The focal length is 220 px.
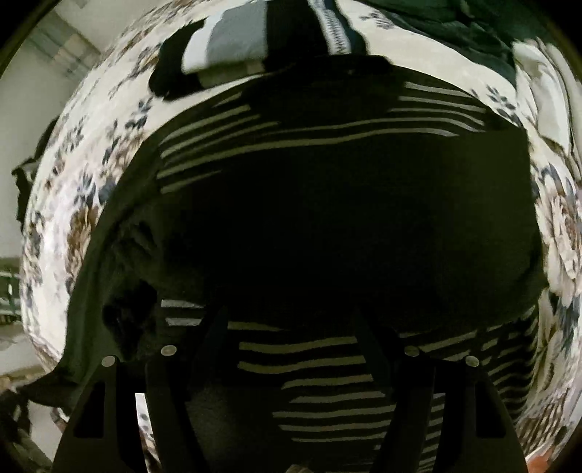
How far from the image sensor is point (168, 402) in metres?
0.05

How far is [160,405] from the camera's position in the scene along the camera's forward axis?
0.157 feet

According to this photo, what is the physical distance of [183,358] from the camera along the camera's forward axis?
0.226ft
